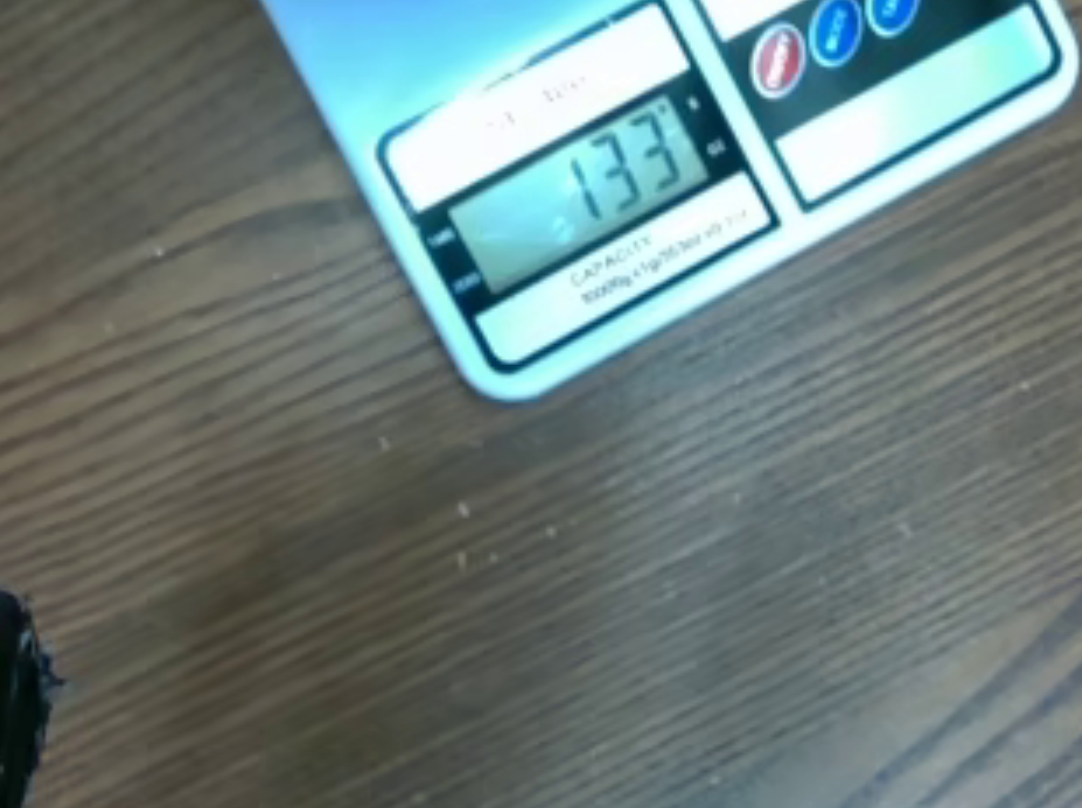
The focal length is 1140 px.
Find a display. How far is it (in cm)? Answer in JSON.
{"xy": [621, 169], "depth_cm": 23.7}
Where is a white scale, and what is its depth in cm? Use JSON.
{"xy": [646, 68], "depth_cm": 23.7}
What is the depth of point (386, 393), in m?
0.249
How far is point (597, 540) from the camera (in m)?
0.248
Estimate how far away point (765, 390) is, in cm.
25.3
